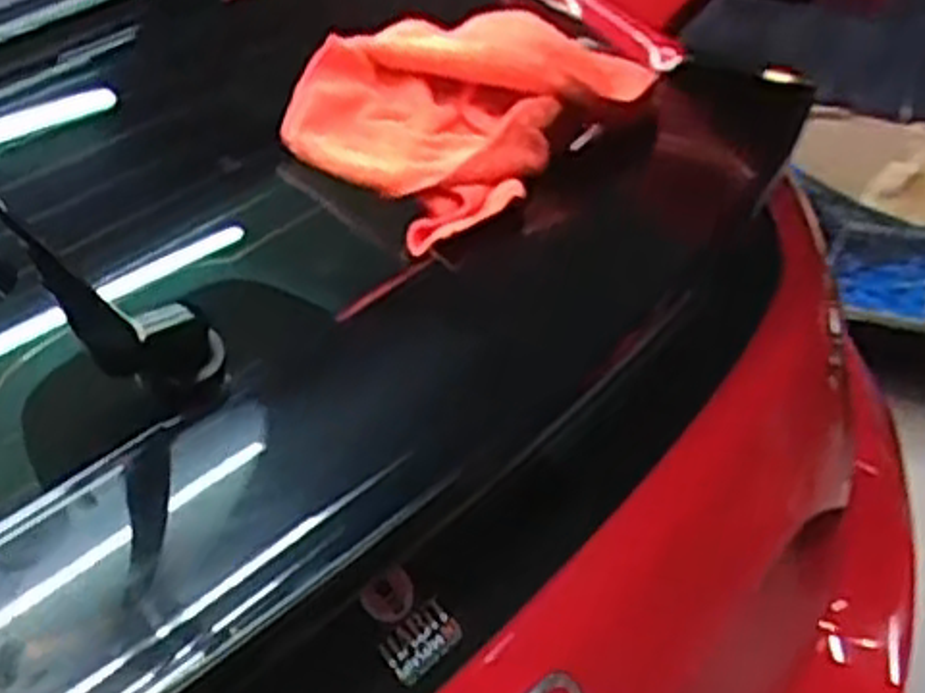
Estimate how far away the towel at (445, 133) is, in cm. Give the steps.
Edge pixels: (409, 255), (643, 66)
Actual span ≈ 18.8 cm
Apparent span = √((643 − 409)² + (255 − 66)²) = 301 px
Focal length ≈ 1110 px
Depth = focal length × actual span ÷ apparent span = 1110 × 18.8 ÷ 301 = 69.3 cm
